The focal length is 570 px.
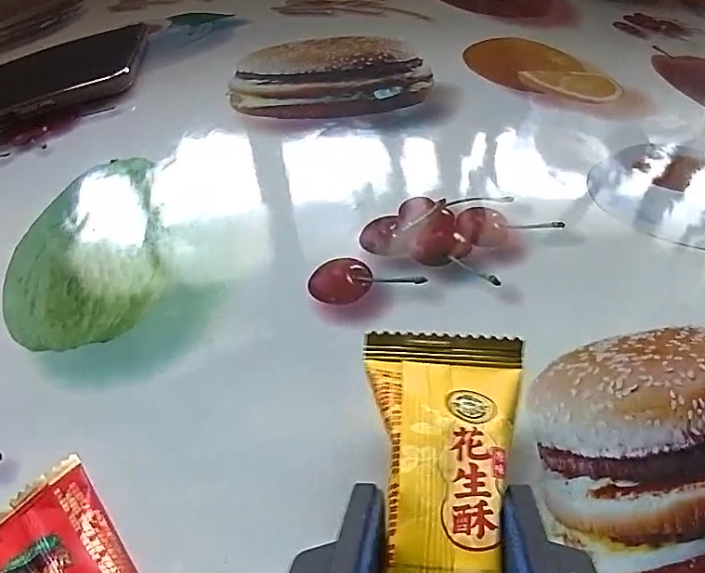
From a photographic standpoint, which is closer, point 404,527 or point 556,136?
point 404,527

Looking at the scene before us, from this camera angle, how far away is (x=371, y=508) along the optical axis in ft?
0.338

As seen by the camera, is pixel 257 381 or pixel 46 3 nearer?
pixel 257 381

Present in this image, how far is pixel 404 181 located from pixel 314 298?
0.200ft

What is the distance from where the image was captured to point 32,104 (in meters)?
0.247

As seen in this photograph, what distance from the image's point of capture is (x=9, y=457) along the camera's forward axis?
13.5 cm

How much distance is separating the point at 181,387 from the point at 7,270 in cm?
9.3

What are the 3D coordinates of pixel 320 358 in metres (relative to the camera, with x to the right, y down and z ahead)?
(-0.009, 0.019, 0.153)

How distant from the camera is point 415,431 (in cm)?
11.7

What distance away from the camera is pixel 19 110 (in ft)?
0.808

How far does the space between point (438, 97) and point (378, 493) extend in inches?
7.27

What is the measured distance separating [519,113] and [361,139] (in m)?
0.072

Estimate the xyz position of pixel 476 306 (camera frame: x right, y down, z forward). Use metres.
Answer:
(0.036, 0.005, 0.164)

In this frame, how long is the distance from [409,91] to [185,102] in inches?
3.96

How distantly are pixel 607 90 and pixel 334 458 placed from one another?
226 millimetres

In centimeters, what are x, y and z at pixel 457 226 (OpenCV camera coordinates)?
(3.4, -2.0, 18.6)

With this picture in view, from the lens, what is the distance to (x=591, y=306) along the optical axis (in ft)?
0.534

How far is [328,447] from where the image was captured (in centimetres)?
13.6

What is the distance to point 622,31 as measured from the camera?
0.312 metres

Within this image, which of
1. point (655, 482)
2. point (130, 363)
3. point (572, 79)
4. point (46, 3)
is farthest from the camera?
point (46, 3)

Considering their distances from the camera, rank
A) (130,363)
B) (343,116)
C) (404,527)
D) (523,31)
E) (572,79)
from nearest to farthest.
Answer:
1. (404,527)
2. (130,363)
3. (343,116)
4. (572,79)
5. (523,31)

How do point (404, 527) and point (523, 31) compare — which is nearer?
point (404, 527)

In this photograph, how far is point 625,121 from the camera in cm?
23.5
